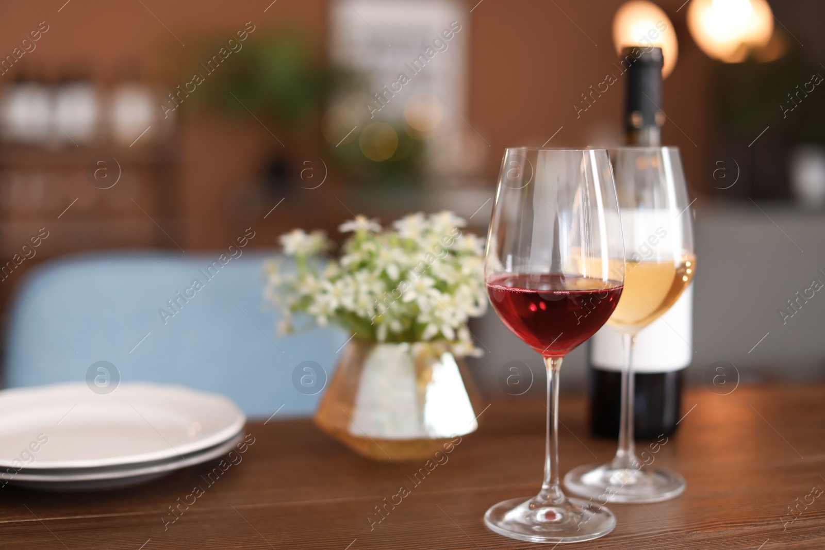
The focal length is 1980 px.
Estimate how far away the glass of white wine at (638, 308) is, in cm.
137.1
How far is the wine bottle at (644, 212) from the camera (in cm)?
145.4
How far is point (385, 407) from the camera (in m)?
1.409
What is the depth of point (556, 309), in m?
1.275
